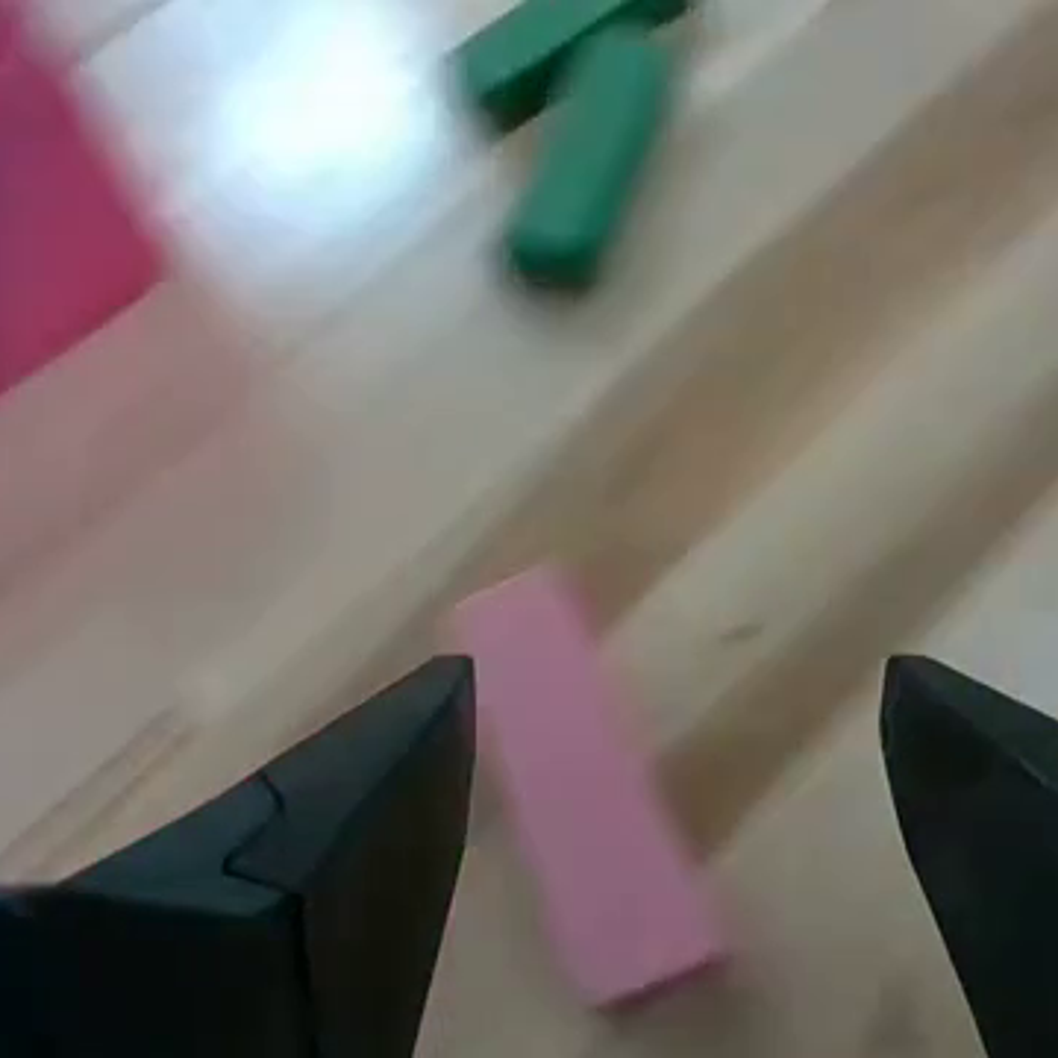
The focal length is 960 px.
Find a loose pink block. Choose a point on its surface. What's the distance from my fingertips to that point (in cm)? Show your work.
Where the fingertips would meet: at (691, 703), depth ≈ 11.0 cm
Loose pink block: at (583, 792), depth ≈ 16.5 cm
Ahead = object depth − fingertip depth = 16.5 − 11.0 = 5.5 cm
Right of the fingertips ≈ -1.3 cm
Down from the fingertips ≈ 2.5 cm
Straight-line distance = √(ahead² + right² + down²) = √(5.5² + (-1.3)² + 2.5²) = 6.2 cm
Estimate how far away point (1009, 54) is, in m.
0.243
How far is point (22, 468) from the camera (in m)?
0.231
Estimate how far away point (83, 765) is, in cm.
19.5
